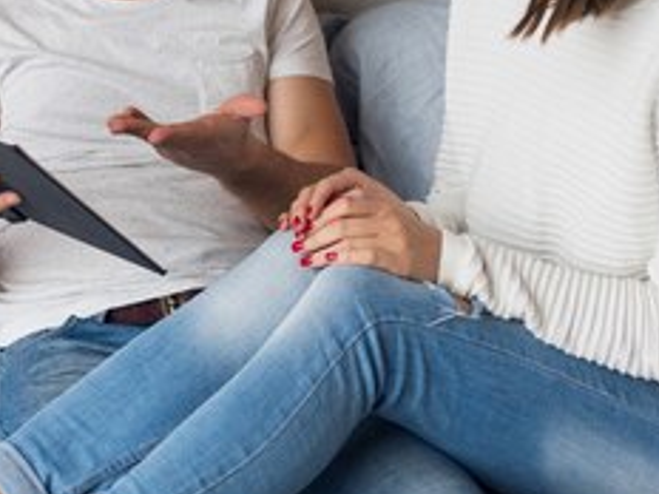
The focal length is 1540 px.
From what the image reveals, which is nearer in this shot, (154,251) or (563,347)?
(563,347)

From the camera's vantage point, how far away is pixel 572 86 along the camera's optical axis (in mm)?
1622

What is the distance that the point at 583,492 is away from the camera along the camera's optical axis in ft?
5.20

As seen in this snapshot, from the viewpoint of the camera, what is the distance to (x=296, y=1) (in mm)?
2006

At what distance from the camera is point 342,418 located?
1.48 metres

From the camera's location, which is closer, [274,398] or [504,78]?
[274,398]

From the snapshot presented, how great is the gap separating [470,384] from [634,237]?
0.23 meters

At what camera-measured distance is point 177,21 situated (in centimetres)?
193

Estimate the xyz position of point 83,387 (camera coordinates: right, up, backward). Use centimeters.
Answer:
(-24, -14, -152)

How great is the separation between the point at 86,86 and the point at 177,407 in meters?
0.55

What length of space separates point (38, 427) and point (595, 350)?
0.55 meters

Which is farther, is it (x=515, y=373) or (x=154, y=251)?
(x=154, y=251)

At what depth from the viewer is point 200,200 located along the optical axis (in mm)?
1916

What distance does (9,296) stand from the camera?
1.84 meters

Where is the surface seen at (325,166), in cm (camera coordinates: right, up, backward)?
(-1, 10, -189)

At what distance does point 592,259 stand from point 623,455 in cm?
20

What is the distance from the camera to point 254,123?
192cm

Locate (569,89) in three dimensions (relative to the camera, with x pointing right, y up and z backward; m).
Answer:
(0.24, 0.16, -1.63)

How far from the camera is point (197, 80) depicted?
1.92 meters

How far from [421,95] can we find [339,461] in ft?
2.12

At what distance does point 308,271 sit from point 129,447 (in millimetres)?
265
